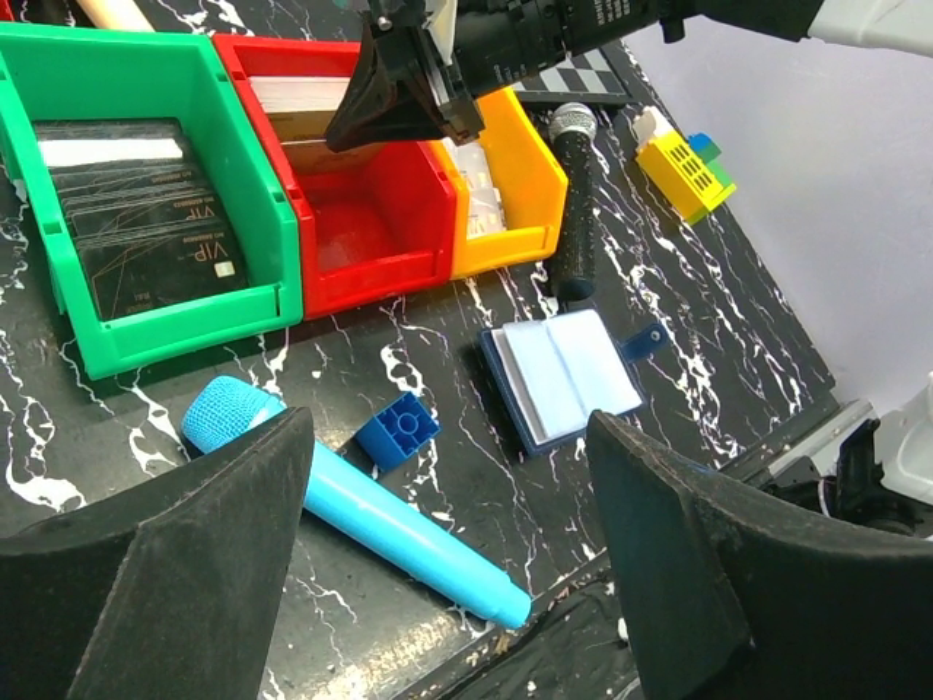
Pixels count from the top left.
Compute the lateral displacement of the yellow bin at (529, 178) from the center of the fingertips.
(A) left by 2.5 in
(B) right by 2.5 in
(B)
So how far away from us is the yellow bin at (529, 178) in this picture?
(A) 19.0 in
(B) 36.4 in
(A)
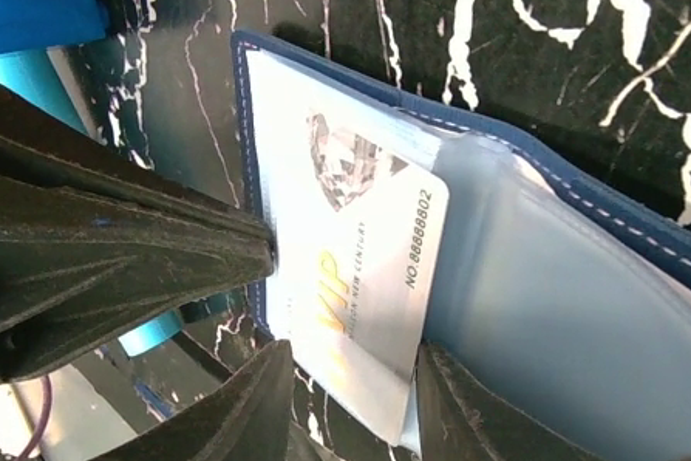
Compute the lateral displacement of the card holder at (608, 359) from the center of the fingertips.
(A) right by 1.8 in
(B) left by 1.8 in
(A)
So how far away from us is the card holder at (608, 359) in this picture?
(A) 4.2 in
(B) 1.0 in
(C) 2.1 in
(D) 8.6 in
(A)
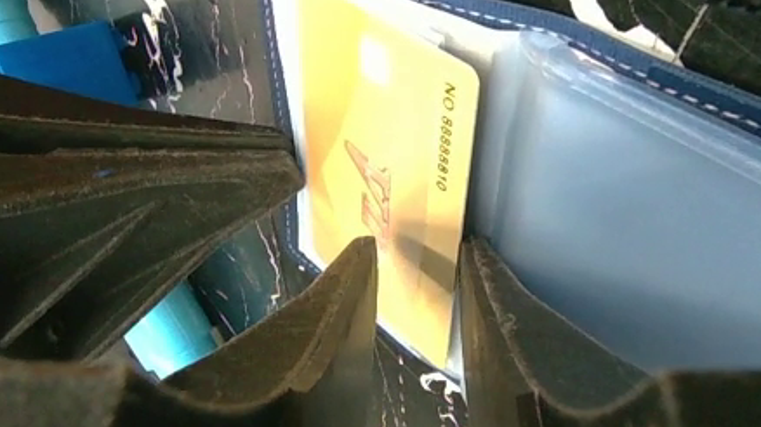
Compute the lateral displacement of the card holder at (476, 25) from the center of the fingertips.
Right by 0.4 in.
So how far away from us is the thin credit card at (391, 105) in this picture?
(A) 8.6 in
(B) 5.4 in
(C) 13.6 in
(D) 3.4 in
(B)
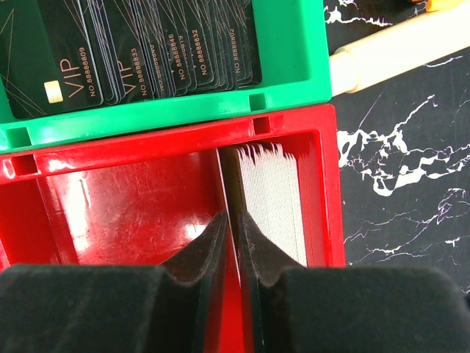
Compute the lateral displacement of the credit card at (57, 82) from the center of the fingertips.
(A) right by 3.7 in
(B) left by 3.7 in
(B)
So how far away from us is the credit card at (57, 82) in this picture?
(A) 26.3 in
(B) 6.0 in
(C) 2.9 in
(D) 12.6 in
(B)
